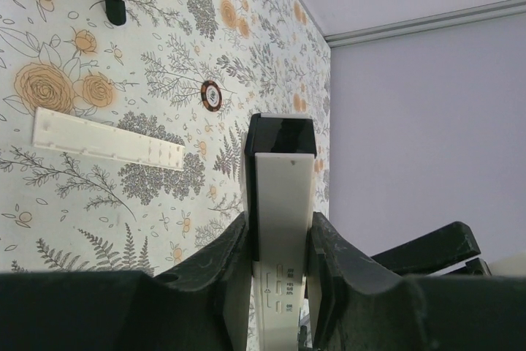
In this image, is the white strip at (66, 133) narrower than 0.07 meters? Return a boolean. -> true
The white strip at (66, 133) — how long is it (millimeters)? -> 145 millimeters
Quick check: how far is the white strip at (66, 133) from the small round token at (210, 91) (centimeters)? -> 19.3 centimeters
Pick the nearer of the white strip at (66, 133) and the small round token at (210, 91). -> the white strip
